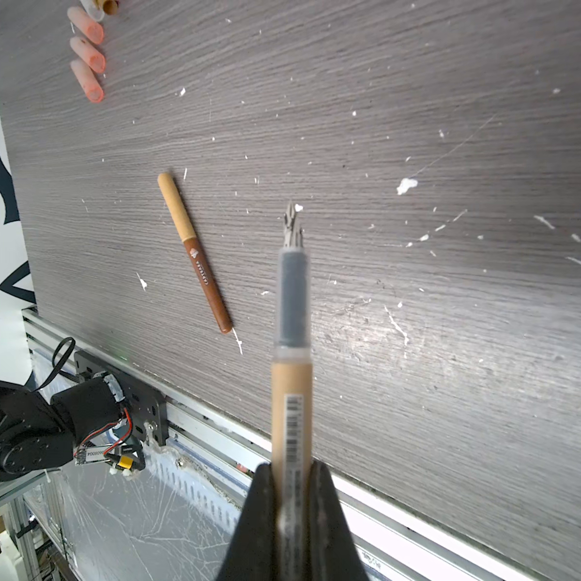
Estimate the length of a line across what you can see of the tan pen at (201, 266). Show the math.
Real span ≈ 13.6 cm
Opposite edges: (161, 174), (229, 331)
Span in pixels = √((229 - 161)² + (331 - 174)²) = 171 px
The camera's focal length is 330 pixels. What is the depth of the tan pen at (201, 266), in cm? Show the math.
Distance from the camera = focal length · real span / span in pixels = 330 · 13.6 / 171 = 26.2 cm
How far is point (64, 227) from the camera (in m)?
0.43
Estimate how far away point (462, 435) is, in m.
0.19
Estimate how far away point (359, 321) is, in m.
0.21
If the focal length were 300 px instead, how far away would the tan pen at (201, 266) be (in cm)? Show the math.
Distance from the camera = focal length · real span / span in pixels = 300 · 13.6 / 171 = 23.9 cm
